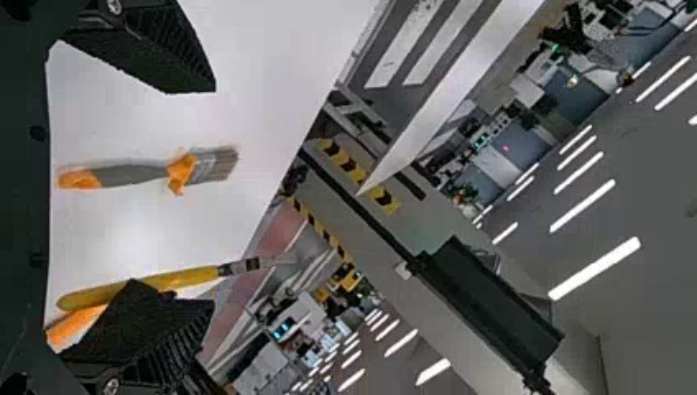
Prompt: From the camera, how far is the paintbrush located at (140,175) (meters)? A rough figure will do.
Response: 0.39 meters.

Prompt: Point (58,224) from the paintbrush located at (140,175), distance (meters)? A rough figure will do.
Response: 0.09 meters.

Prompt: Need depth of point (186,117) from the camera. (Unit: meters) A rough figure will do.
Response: 0.40 meters.

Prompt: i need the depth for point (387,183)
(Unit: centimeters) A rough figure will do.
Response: 284 centimeters.

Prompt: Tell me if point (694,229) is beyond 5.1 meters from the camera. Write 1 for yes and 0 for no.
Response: 0

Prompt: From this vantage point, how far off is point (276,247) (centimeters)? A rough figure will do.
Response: 439 centimeters.

